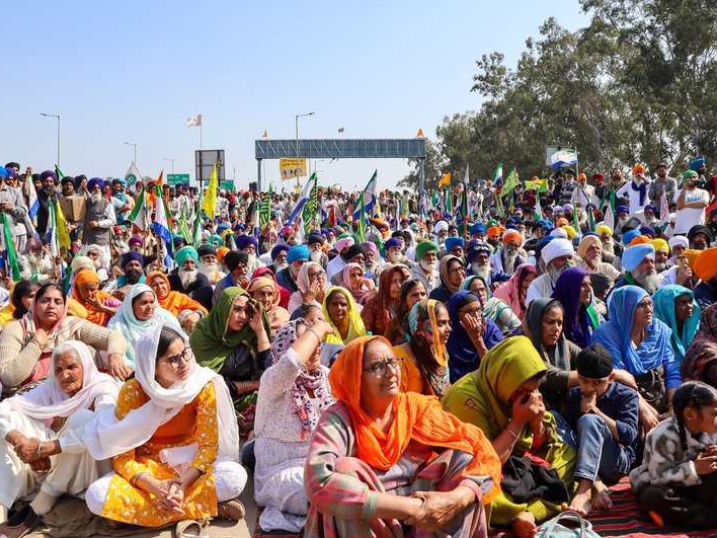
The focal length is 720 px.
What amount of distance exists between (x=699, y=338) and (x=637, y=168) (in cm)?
892

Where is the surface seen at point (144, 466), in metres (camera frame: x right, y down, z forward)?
(-1.05, 0.97, 3.49)

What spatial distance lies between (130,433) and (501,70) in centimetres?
4102

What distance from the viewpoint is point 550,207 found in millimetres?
16480

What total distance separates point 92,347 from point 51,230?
4.72 meters

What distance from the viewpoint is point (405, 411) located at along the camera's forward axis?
2831mm

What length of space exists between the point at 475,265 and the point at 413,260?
2.96 meters

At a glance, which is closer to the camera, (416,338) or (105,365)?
(416,338)

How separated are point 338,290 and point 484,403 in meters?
2.00

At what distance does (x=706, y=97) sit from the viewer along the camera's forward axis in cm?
2584

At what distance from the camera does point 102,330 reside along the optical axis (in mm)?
4812

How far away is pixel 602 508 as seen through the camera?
3.59 metres

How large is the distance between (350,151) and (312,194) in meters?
41.7

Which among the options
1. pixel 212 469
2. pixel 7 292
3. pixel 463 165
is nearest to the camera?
pixel 212 469

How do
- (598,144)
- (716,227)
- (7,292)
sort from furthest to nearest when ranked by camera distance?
(598,144) → (716,227) → (7,292)

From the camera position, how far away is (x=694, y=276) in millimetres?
6625

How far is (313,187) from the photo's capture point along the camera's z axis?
1204 centimetres

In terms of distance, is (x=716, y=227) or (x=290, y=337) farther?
(x=716, y=227)

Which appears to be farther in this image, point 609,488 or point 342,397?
point 609,488

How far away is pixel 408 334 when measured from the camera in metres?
4.07

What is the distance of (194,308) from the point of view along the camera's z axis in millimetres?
6156

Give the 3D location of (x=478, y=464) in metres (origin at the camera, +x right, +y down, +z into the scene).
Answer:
(0.47, 0.76, 2.82)

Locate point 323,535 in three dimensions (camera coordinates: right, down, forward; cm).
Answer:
(-13, 101, 271)
